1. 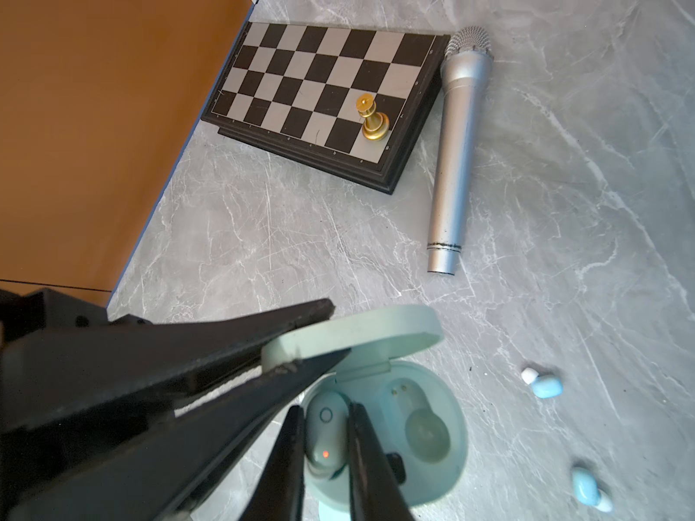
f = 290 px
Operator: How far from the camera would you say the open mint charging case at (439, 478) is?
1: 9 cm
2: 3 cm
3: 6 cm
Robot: 1: 9 cm
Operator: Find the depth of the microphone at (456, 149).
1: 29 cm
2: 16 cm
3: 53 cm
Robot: 1: 29 cm
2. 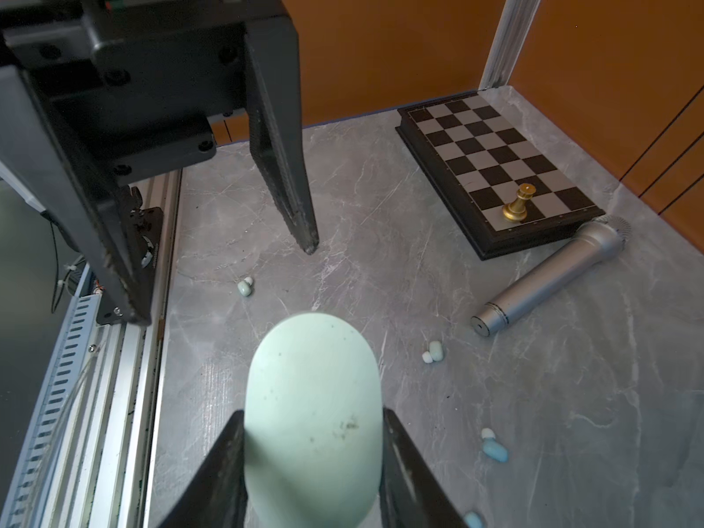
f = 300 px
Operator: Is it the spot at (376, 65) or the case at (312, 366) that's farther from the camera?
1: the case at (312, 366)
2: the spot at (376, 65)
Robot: 2: the spot at (376, 65)
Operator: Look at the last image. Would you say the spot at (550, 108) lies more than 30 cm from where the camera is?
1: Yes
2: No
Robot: 1: Yes
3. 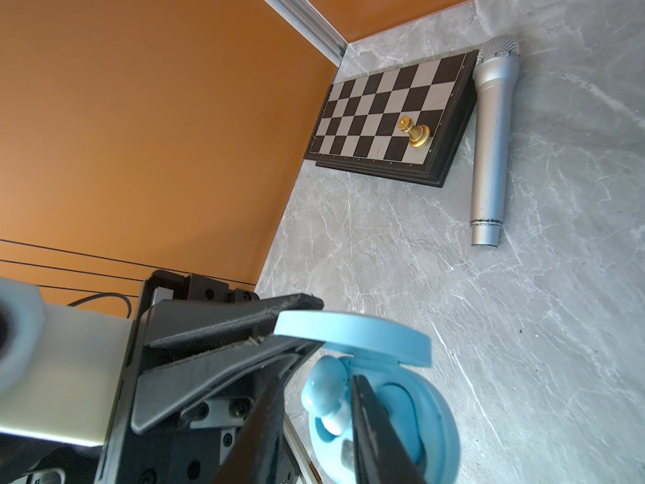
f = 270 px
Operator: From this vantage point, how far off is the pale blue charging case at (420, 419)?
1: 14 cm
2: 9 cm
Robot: 2: 9 cm
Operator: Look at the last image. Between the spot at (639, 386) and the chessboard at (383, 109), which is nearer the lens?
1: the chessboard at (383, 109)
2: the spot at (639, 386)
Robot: 2: the spot at (639, 386)
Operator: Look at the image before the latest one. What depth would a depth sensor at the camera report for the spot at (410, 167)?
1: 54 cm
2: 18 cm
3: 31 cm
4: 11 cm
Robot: 1: 54 cm
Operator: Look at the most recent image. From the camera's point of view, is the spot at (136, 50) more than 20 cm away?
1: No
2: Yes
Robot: 2: Yes
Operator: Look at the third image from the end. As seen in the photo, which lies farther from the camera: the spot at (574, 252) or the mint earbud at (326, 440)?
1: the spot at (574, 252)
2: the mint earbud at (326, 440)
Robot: 1: the spot at (574, 252)
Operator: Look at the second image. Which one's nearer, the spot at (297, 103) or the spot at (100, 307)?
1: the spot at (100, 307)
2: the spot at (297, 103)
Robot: 2: the spot at (297, 103)
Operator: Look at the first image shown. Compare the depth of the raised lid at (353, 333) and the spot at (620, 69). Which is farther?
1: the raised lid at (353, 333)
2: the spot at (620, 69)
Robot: 2: the spot at (620, 69)
